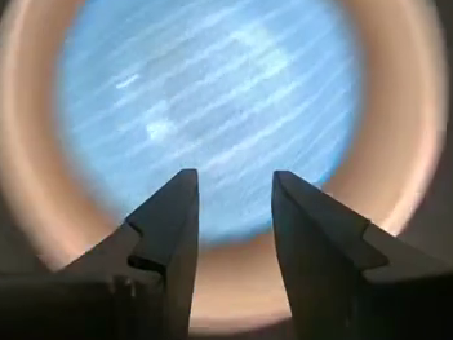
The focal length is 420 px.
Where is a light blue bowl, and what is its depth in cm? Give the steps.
Pixel: (247, 65)
Edge pixels: (65, 46), (353, 129)
Span in pixels = sqrt((353 - 65)^2 + (129 - 46)^2) = 300 px
Real span ≈ 14.9 cm
Distance = focal length * real span / span in pixels = 420 * 14.9 / 300 = 20.9 cm
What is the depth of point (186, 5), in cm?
21.8
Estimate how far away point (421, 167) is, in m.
0.185
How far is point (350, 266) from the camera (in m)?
0.061
